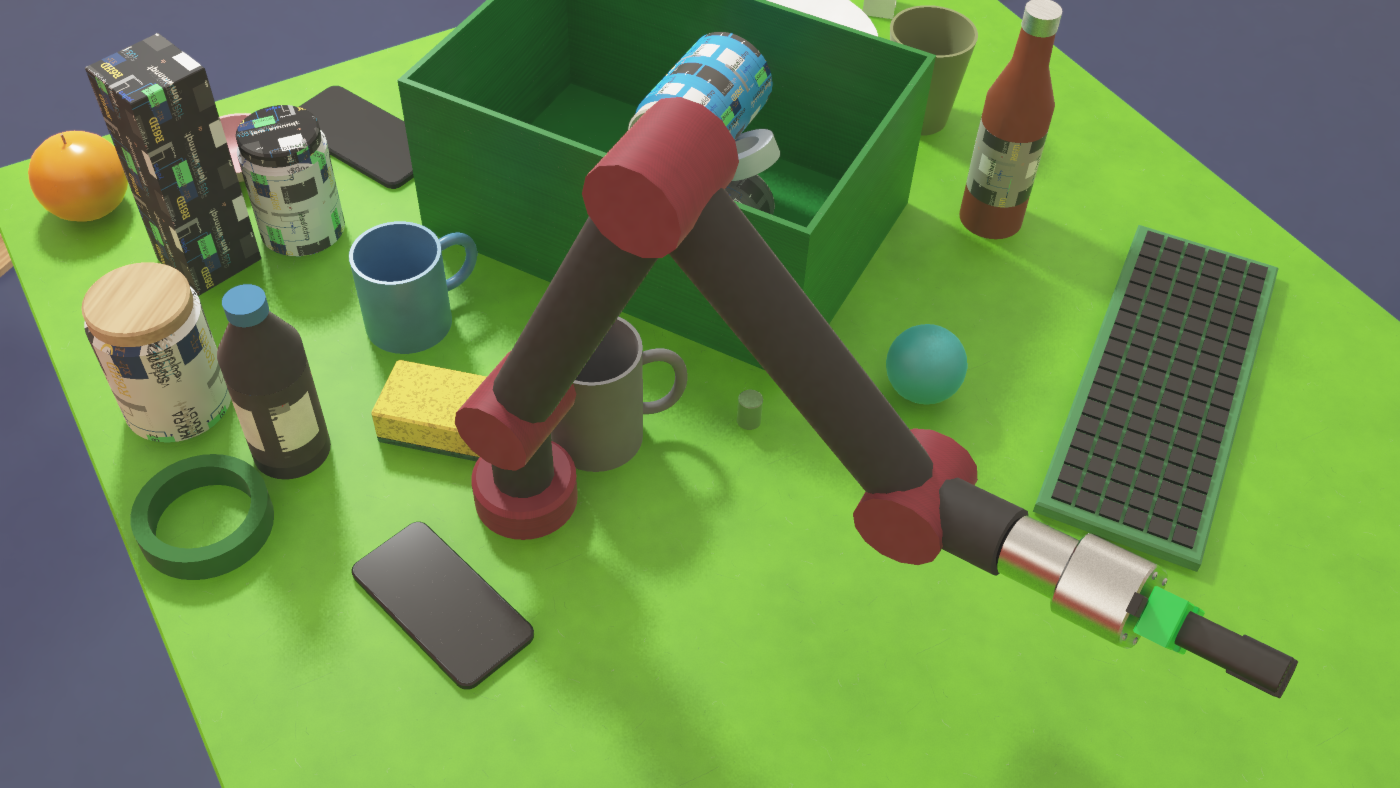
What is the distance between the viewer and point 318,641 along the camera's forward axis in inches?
39.03

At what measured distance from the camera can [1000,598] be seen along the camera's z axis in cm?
103.1

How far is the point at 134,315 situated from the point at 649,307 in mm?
414

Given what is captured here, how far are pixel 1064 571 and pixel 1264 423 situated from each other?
1.406 ft

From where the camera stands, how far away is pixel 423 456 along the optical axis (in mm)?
1103

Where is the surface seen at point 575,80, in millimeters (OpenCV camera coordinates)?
(-128, -323, 1411)

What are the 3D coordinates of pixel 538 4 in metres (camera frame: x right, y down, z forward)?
(-0.153, -0.368, 1.296)

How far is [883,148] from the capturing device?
1143 millimetres

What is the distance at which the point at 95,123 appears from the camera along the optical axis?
8.934ft

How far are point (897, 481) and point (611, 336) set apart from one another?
0.31 meters

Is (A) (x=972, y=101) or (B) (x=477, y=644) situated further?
(A) (x=972, y=101)

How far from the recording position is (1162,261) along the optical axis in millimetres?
1250

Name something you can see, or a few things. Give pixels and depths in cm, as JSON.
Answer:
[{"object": "phone", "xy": [363, 135], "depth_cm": 134.6}, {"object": "mug", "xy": [614, 403], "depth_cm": 103.9}]

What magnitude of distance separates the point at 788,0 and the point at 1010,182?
40.7 centimetres

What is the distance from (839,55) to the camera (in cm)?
123.0

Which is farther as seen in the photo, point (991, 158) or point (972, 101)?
point (972, 101)

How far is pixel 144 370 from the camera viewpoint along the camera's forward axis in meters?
1.03

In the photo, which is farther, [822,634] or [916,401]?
[916,401]
